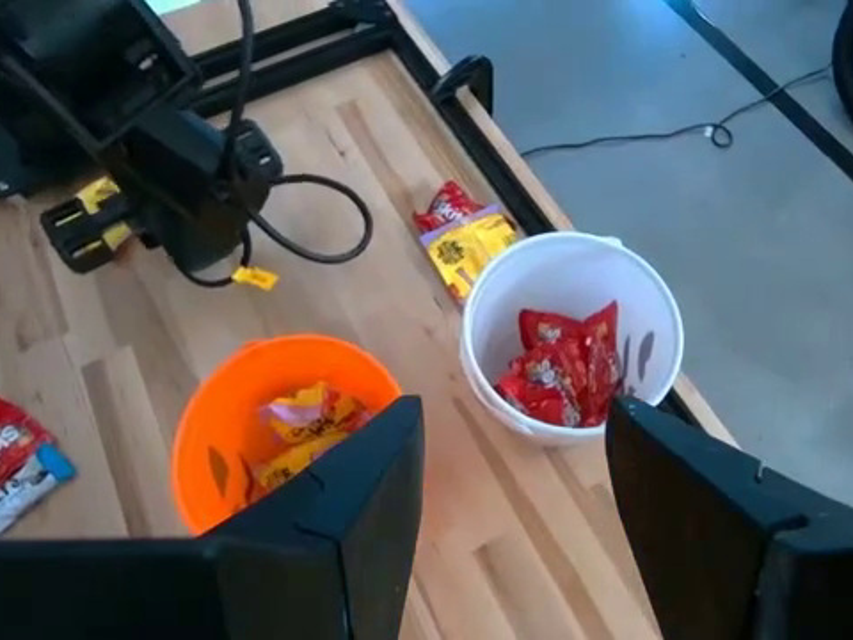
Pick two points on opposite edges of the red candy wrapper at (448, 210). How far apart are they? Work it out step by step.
Real size ≈ 5.4 cm
Endpoints: (427, 232), (465, 194)
Size in pixels = √((465 − 427)² + (232 − 194)²) = 54 px
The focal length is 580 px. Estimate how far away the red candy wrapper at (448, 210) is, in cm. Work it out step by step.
Depth = focal length × real size / size in pixels = 580 × 5.4 / 54 = 58.0 cm
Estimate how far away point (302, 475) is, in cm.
7.2
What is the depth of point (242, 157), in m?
0.351
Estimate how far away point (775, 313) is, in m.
1.470
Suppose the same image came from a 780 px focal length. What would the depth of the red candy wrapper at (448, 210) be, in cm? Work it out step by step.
Depth = focal length × real size / size in pixels = 780 × 5.4 / 54 = 78.0 cm
